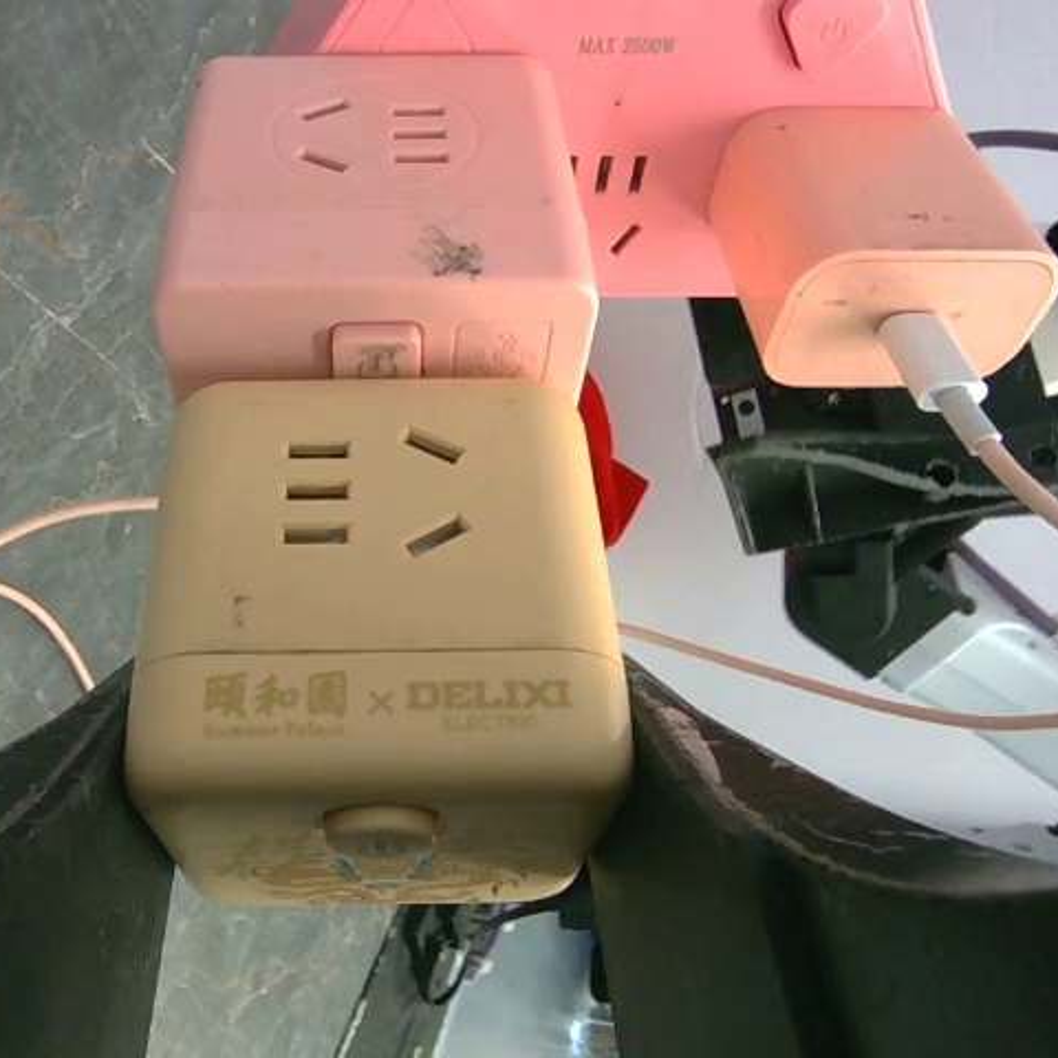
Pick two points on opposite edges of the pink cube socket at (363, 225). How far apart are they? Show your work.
True size: about 5.4 cm
Opposite edges: (168, 225), (585, 225)
Size in the image = 585 - 168 = 417 px
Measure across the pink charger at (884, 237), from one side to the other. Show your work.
True size: about 4.7 cm
Opposite edges: (884, 109), (884, 386)
Size in the image = 386 - 109 = 277 px
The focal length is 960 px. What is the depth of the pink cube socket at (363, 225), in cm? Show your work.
Distance from the camera = focal length * true size / size in the image = 960 * 5.4 / 417 = 12.4 cm
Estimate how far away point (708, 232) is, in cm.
18.1
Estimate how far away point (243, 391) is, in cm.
12.3
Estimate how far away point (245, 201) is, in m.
0.125
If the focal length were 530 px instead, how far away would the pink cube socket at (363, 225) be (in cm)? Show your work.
Distance from the camera = focal length * true size / size in the image = 530 * 5.4 / 417 = 6.9 cm
